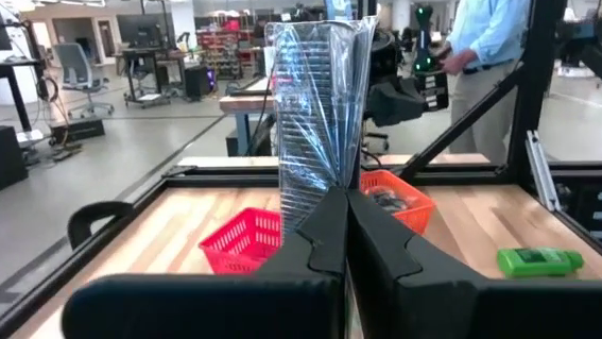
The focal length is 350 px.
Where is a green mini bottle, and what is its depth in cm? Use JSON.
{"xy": [539, 260], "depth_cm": 44.7}
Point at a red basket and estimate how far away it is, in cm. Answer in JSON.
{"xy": [244, 242], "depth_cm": 52.7}
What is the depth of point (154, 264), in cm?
51.7
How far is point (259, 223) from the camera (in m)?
0.544
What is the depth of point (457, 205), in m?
0.641
